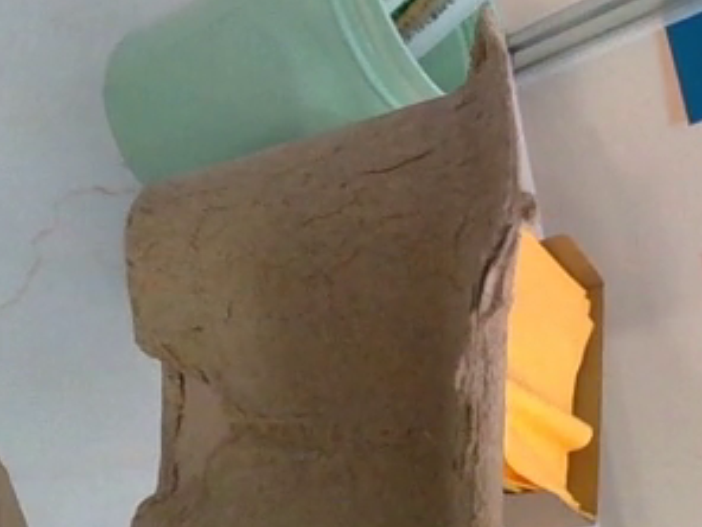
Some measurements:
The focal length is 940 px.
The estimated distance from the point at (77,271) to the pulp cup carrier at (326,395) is 0.298 metres.
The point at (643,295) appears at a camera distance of 0.799 metres.
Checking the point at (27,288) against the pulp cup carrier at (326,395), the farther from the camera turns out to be the point at (27,288).
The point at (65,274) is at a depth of 0.404 metres.
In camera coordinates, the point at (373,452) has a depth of 0.125 metres.
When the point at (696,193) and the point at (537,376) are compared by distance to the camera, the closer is the point at (537,376).
